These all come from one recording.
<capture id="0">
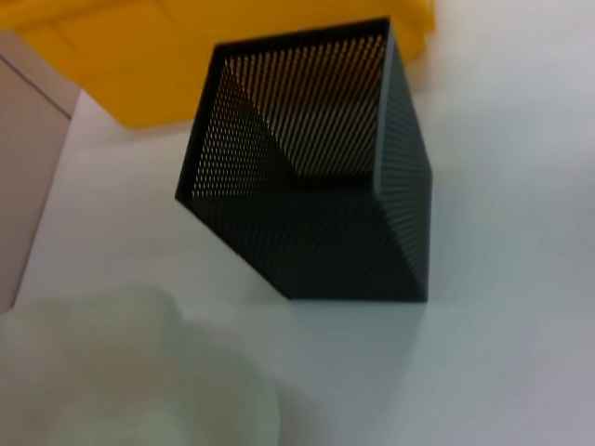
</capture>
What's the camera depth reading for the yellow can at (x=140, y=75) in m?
0.327

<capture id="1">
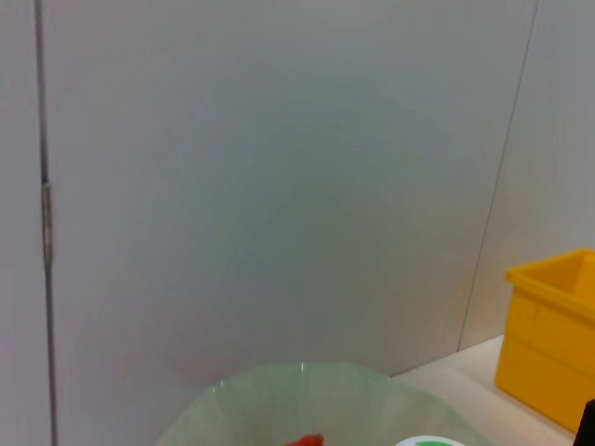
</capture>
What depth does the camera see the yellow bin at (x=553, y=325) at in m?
0.471

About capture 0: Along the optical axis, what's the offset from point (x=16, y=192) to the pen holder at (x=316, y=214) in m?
-0.170

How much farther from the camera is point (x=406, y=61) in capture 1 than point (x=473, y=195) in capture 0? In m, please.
0.131

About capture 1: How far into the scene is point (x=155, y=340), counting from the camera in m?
0.361

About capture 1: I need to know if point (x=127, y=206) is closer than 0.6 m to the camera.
Yes

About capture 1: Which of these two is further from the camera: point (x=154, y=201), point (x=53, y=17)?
point (x=154, y=201)

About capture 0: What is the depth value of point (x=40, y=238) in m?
0.372

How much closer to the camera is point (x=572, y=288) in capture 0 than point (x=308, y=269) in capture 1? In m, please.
0.177

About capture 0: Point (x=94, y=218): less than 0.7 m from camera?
Yes

